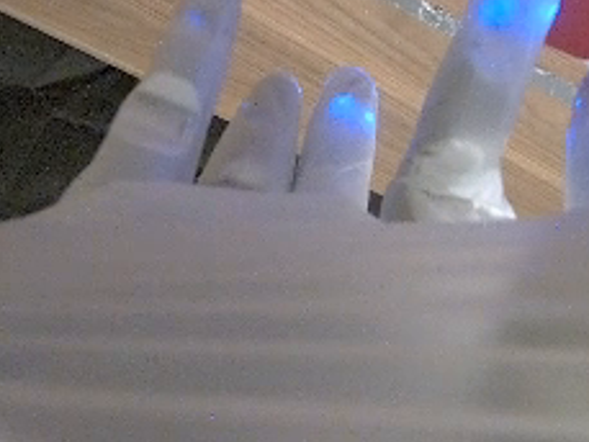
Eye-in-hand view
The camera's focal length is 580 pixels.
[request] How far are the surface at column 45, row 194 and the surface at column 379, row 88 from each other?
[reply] 29.3 centimeters
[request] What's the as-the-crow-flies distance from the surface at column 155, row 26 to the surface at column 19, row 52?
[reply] 14.6 centimeters
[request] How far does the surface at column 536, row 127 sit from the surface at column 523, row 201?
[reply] 11.6 centimeters
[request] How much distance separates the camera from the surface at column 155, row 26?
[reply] 45.3 centimeters
